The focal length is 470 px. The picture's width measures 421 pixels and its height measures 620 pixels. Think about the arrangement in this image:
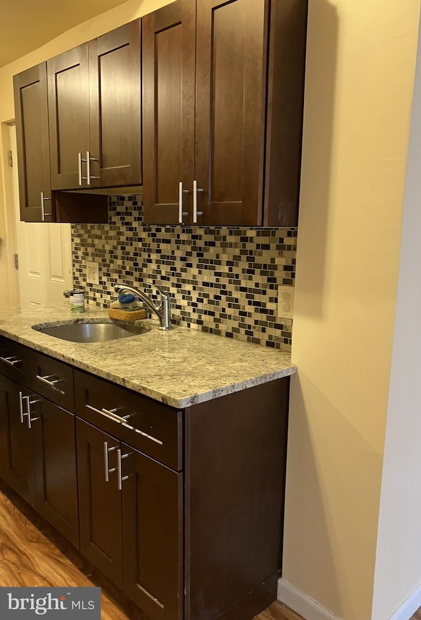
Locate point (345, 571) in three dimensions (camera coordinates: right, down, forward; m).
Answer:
(0.44, 0.86, 1.54)

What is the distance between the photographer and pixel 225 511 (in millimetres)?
1482

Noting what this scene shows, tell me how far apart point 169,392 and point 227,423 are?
9.5 inches

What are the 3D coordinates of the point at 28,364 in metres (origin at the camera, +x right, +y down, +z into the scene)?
(-0.78, 0.23, 2.00)

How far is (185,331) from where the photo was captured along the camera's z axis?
215 centimetres

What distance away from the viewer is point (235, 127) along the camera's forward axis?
1.45 m

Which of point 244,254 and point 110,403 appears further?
point 244,254

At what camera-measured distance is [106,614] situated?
5.53 ft

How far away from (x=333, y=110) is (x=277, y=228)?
0.47 meters

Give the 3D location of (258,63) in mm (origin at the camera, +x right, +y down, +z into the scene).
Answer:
(140, -724, 1373)

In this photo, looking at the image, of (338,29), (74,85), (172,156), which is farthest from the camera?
(74,85)

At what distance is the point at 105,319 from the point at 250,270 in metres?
0.93

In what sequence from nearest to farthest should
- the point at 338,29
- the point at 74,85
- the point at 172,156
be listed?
the point at 338,29 → the point at 172,156 → the point at 74,85

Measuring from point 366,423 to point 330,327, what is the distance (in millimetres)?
314

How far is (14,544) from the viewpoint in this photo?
2043mm

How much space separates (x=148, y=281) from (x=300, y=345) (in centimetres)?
108

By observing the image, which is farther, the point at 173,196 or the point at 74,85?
the point at 74,85

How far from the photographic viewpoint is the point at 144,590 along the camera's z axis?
1.51 m

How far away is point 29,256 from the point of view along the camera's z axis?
3.48 metres

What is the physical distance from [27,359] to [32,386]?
12 centimetres

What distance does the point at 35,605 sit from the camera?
5.63ft

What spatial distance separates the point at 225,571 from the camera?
4.99ft

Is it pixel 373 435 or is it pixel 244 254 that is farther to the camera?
pixel 244 254
